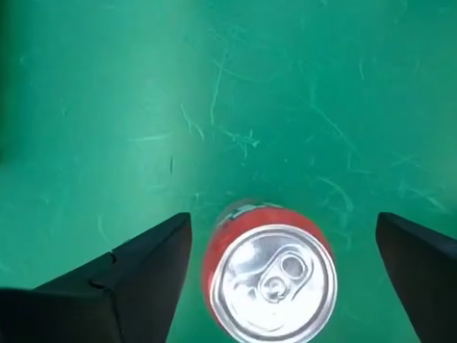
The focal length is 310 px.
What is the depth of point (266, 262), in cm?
14.3
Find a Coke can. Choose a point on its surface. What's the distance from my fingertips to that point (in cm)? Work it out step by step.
Where the fingertips would meet: at (284, 227), depth ≈ 11.0 cm
Coke can: at (268, 271), depth ≈ 14.2 cm
Ahead = object depth - fingertip depth = 14.2 - 11.0 = 3.2 cm
Right of the fingertips ≈ -0.4 cm
Down from the fingertips ≈ 2.6 cm
Distance = √(ahead² + right² + down²) = √(3.2² + (-0.4)² + 2.6²) = 4.1 cm
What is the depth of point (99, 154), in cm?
25.0
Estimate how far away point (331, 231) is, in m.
0.274
